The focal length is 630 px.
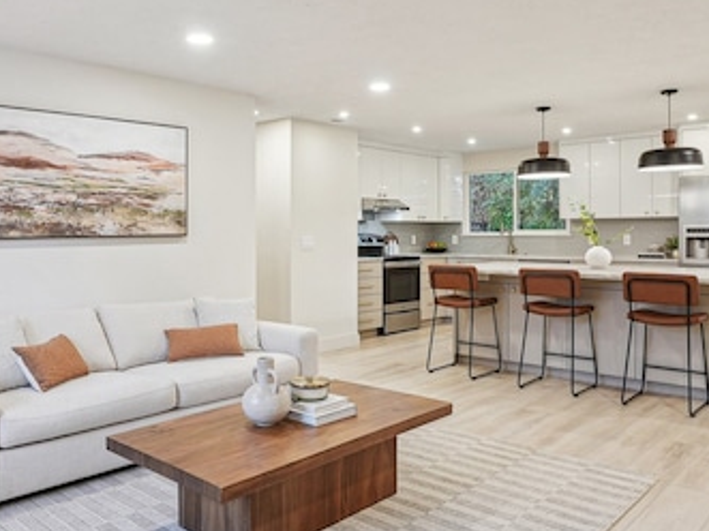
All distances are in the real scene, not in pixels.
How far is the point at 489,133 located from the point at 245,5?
16.0 ft

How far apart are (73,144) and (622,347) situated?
452cm

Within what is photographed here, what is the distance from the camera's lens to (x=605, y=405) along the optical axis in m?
4.95

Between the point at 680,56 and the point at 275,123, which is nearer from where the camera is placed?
the point at 680,56

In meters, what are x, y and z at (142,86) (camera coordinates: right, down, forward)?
(-1.55, -1.30, 4.42)

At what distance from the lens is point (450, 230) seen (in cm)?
964

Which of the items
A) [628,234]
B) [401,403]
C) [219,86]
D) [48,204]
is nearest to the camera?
[401,403]

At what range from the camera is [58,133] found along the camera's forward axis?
12.8 ft

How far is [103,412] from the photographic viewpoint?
10.4 ft

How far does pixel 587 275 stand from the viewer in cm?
531

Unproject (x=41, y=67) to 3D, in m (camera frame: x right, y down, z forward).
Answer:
(-2.02, -1.28, 3.86)

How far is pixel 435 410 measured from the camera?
10.2 ft

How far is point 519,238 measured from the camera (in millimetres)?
9054

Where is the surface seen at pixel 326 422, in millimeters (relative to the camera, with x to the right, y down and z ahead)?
(-136, 697, 2856)

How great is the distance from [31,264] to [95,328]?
1.95 ft

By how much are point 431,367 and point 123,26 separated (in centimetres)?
404

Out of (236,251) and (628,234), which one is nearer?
(236,251)

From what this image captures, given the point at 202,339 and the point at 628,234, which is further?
the point at 628,234

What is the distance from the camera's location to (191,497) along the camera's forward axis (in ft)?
9.01

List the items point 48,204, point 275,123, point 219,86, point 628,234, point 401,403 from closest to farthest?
point 401,403 → point 48,204 → point 219,86 → point 275,123 → point 628,234

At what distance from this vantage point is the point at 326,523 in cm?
283

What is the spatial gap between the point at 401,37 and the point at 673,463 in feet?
9.38

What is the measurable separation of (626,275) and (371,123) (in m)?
2.99
